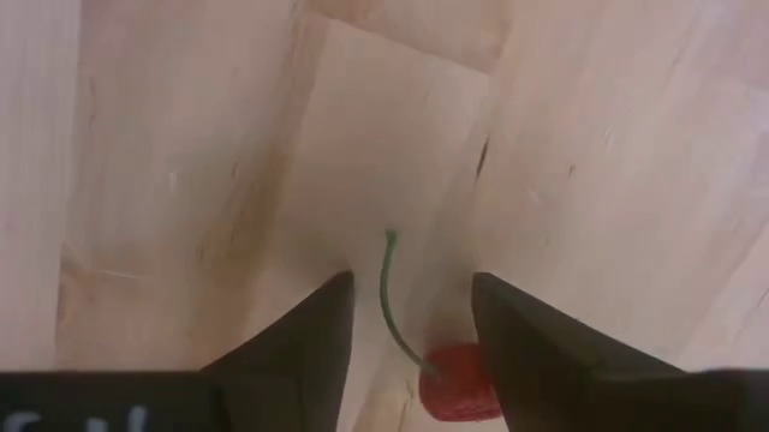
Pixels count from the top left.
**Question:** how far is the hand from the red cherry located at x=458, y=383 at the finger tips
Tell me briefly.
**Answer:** 1.1 in, roughly.

